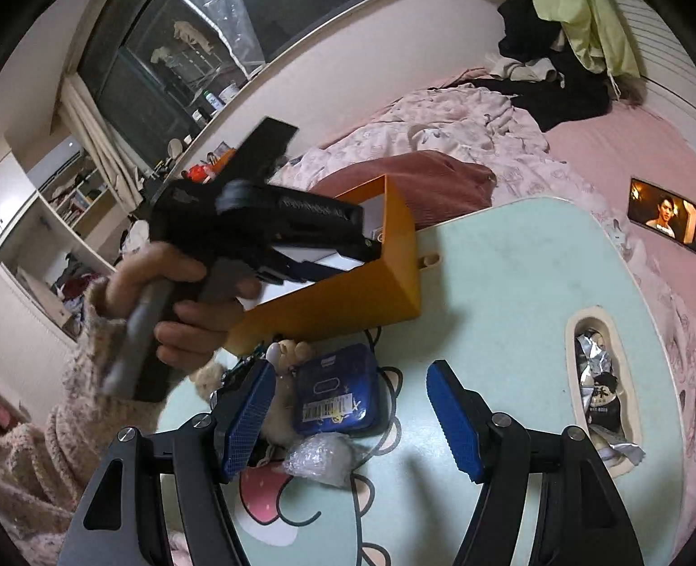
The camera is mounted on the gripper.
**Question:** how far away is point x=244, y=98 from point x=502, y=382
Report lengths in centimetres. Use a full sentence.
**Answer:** The distance from point x=502, y=382 to point x=244, y=98 is 161.4 cm.

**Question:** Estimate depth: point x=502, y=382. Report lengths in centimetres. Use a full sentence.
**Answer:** The z-distance from the camera to point x=502, y=382 is 13.9 cm.

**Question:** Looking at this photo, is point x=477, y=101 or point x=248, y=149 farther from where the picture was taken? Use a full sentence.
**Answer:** Between point x=477, y=101 and point x=248, y=149, the one lying at greater depth is point x=477, y=101.

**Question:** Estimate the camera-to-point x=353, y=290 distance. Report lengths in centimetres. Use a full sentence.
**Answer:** From the lens, point x=353, y=290 is about 19.2 cm away.

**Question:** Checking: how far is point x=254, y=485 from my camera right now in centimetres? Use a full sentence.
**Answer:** The range from the camera to point x=254, y=485 is 17.7 cm.

